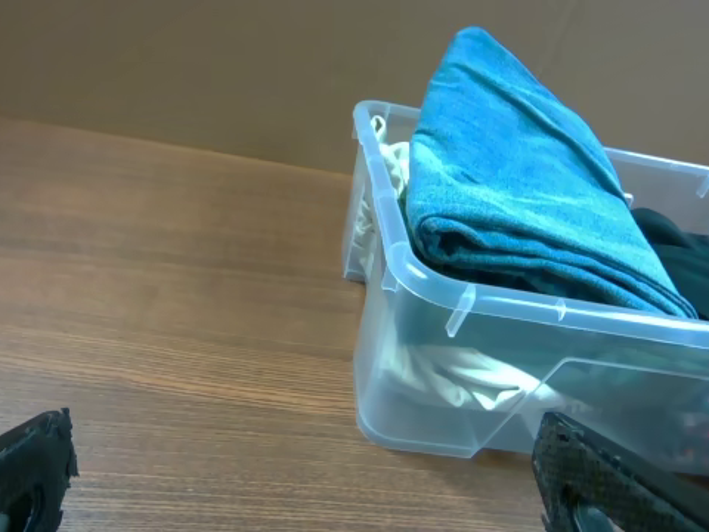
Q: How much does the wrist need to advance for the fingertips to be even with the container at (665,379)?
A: 12.3 centimetres
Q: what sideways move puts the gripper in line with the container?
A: right: 18.4 centimetres
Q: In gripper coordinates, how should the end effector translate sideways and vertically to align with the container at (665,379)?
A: right: 18.4 centimetres and down: 8.6 centimetres
